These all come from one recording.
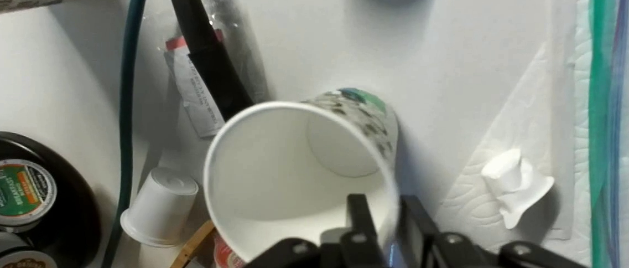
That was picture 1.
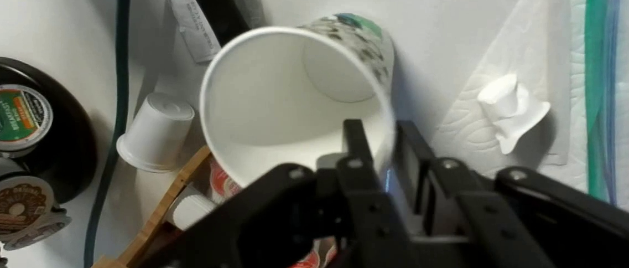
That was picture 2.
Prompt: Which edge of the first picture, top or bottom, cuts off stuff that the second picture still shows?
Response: Bottom

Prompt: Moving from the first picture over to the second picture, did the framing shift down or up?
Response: Down

